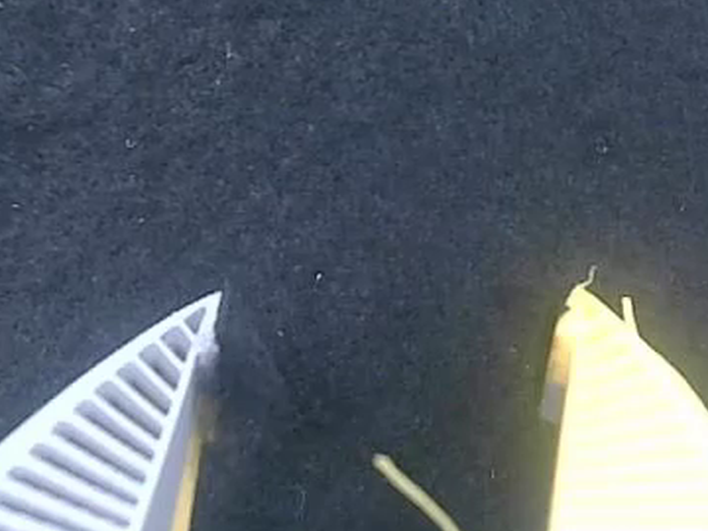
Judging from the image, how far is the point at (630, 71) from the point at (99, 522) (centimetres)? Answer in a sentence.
The distance of the point at (630, 71) from the point at (99, 522) is about 16.6 centimeters.
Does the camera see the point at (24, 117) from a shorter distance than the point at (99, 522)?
Nope
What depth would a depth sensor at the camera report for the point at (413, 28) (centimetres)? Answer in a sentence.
From where the picture was taken, the point at (413, 28) is about 19.2 centimeters away.
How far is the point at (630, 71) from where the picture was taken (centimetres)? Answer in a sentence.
Relative to the camera, the point at (630, 71) sits at a depth of 21.1 centimeters.
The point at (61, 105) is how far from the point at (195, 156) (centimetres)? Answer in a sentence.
The point at (61, 105) lies at a distance from the point at (195, 156) of about 2.6 centimeters.
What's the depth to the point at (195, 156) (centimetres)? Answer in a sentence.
Seen from the camera, the point at (195, 156) lies at a depth of 16.9 centimeters.
